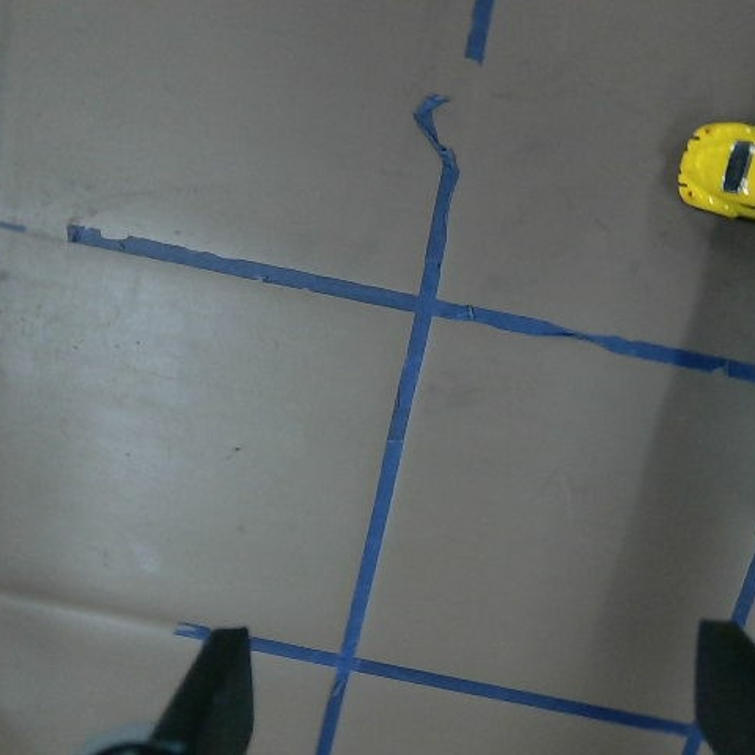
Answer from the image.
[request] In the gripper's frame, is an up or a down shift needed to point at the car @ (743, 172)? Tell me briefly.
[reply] Move the gripper up.
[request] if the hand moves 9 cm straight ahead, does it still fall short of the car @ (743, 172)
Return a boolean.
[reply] true
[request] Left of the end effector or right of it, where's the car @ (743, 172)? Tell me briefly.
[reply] That's right.
